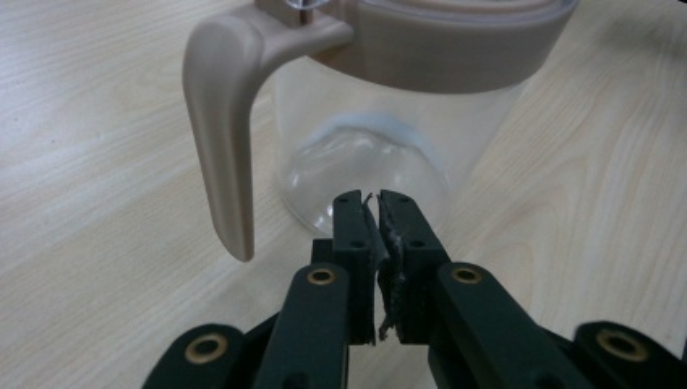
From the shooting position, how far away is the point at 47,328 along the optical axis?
110 mm

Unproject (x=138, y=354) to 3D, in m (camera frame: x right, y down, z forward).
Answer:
(-0.064, 0.050, 0.109)

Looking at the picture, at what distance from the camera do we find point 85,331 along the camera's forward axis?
0.111 meters

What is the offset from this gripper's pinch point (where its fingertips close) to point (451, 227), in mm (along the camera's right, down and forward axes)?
(37, 7, 37)

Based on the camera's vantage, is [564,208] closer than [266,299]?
No

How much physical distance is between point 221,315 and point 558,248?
5.44 inches

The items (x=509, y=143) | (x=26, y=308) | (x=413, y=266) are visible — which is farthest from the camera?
(x=509, y=143)

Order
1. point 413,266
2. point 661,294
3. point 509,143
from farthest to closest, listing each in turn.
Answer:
point 509,143 > point 661,294 > point 413,266

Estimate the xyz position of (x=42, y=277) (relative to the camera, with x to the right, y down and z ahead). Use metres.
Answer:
(-0.103, 0.028, 0.119)

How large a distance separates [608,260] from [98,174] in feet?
0.723

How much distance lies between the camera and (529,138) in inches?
7.61

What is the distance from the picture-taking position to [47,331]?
0.110m

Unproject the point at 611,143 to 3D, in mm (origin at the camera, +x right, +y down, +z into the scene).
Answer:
(153, -29, 199)

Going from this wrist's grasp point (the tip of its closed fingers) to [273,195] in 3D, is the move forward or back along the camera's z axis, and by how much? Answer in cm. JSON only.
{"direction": "forward", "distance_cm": 3.8}

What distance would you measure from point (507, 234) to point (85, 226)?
0.560 feet

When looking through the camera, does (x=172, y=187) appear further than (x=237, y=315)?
Yes

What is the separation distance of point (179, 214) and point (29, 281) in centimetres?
5.1

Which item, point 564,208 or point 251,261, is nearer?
point 251,261

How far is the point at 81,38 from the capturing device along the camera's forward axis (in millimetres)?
204

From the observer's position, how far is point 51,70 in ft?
0.603

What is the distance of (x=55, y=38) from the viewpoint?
0.202 meters

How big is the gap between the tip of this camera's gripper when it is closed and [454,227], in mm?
54

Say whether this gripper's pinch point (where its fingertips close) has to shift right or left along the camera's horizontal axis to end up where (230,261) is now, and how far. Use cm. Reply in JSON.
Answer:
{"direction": "left", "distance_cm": 5.2}

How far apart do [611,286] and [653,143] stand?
0.116 meters

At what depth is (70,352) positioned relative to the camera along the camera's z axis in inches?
4.21

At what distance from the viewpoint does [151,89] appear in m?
0.183

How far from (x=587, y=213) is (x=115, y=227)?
205mm
